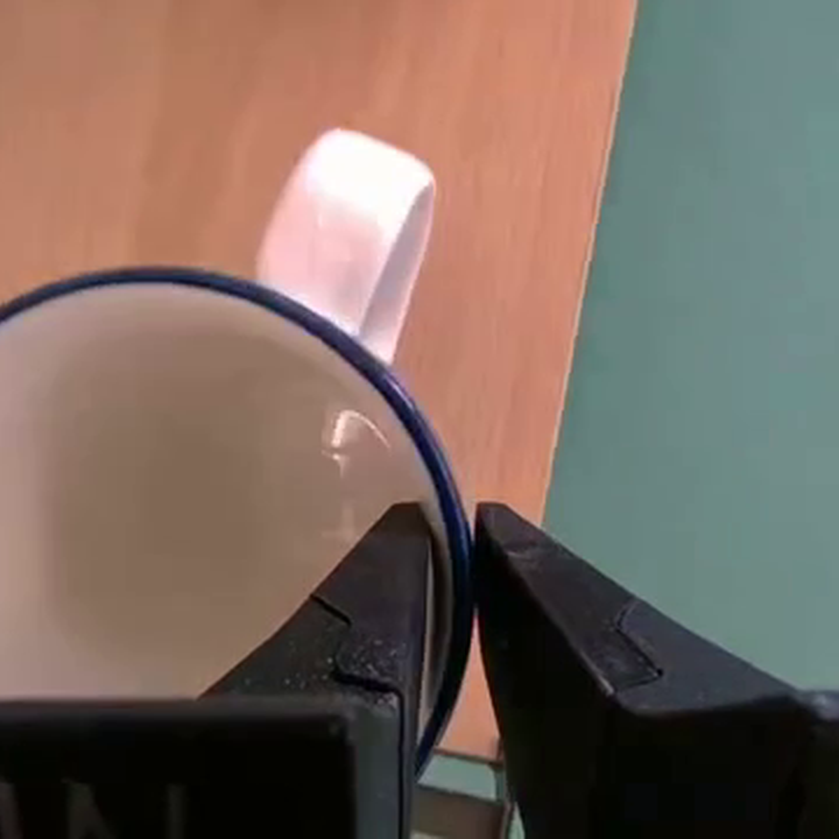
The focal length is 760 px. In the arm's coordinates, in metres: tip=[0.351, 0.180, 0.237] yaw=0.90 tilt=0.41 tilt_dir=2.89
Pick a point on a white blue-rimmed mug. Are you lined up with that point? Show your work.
White blue-rimmed mug: pixel (150, 446)
Spot straight below the gripper: (512, 471)
Error right in the image: about -0.051 m
Error up in the image: about 0.014 m
Image right, in the arm's axes = (cos(yaw), sin(yaw)) = (cos(0.90), sin(0.90)) = (0.622, 0.783)
Image up, in the arm's axes = (-sin(yaw), cos(yaw)) = (-0.783, 0.622)
Move = error right * image right + error up * image up = -0.051 * (0.622, 0.783) + 0.014 * (-0.783, 0.622) = (-0.043, -0.031) m
Target = tip + move = (0.351, 0.180) + (-0.043, -0.031) = (0.308, 0.149) m
Distance to move = sqrt((-0.043)^2 + (-0.031)^2) = 0.053 m
Lined up (within 0.02 m)? 0.053 >= 0.02, so no
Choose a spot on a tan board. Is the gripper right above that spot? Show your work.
Tan board: pixel (103, 120)
Spot straight below the gripper: (512, 471)
Error right in the image: about -0.103 m
Error up in the image: about 0.099 m
Image right, in the arm's axes = (cos(yaw), sin(yaw)) = (cos(0.90), sin(0.90)) = (0.622, 0.783)
Image up, in the arm's axes = (-sin(yaw), cos(yaw)) = (-0.783, 0.622)
Move = error right * image right + error up * image up = -0.103 * (0.622, 0.783) + 0.099 * (-0.783, 0.622) = (-0.142, -0.019) m
Target = tip + move = (0.351, 0.180) + (-0.142, -0.019) = (0.209, 0.161) m
Distance to move = sqrt((-0.142)^2 + (-0.019)^2) = 0.143 m
Lined up (within 0.02 m)? 0.143 >= 0.02, so no
